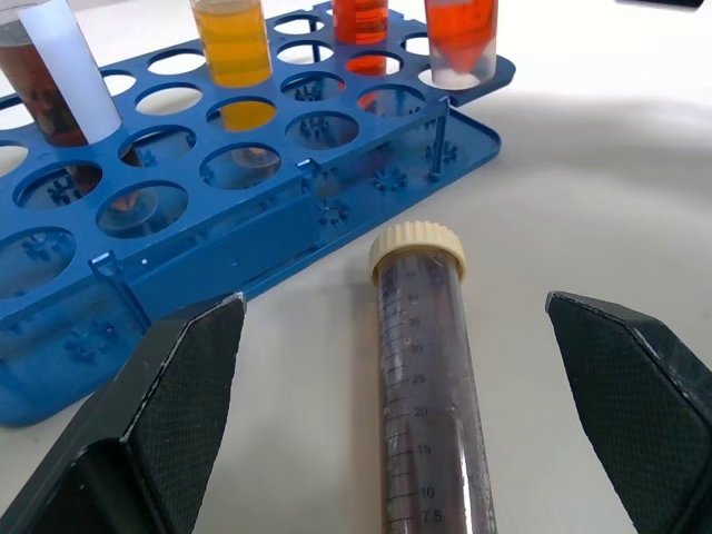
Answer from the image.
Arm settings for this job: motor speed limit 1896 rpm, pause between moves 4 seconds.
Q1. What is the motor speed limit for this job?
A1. The motor speed limit is 1896 rpm.

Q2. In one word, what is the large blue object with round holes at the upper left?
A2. Rack

Q3. How far into the scene is the cream cap near (x=417, y=238), counting from the camera?
A3. Approx. 15.1 centimeters.

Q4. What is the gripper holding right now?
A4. Nothing, its jaws are open.

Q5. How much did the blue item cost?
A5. Can't tell from the photo.

